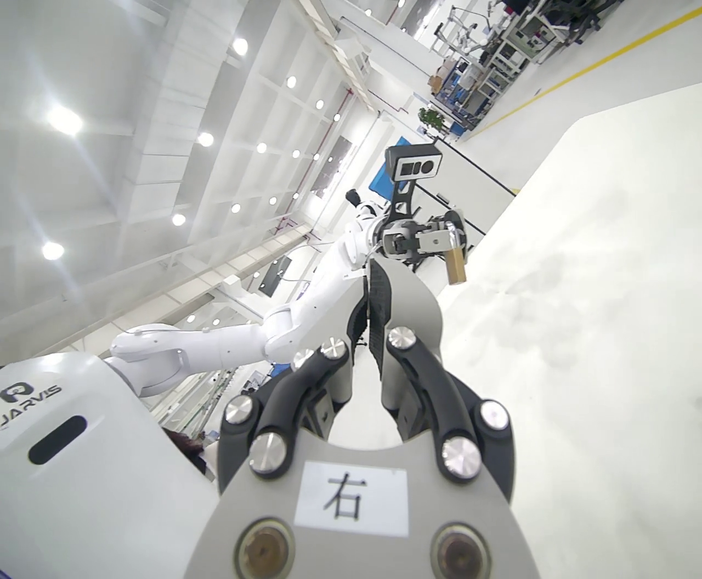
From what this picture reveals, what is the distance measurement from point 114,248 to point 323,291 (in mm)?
4452

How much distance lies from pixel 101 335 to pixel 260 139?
4178 millimetres

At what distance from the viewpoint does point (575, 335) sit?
0.259 metres

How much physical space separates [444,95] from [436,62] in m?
0.692

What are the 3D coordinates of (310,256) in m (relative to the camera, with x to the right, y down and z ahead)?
(-0.994, -0.441, 6.069)

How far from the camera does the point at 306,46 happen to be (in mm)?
4349

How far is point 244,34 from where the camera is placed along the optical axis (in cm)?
317.0

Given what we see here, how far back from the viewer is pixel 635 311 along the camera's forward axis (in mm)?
212

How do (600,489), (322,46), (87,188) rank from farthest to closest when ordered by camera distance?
(322,46) > (87,188) > (600,489)

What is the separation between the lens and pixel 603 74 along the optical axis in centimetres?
203.0

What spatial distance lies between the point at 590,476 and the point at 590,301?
167 mm

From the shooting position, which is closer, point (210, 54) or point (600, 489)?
point (600, 489)

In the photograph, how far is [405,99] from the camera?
5.787 meters

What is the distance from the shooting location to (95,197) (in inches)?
113.17

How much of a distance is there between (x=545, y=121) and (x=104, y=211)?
532.1 centimetres

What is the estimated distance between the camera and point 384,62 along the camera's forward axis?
191.91 inches

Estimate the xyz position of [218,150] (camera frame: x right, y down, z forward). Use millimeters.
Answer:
(-2147, -1974, 3987)

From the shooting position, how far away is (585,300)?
0.269 meters

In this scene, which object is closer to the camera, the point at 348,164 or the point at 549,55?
the point at 549,55

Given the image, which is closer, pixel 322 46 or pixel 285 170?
pixel 322 46

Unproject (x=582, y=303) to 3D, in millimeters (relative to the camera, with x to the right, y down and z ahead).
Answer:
(247, 30, 270)

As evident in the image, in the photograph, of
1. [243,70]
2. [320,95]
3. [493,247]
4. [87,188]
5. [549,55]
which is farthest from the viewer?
[320,95]

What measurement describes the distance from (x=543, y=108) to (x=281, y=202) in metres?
5.382
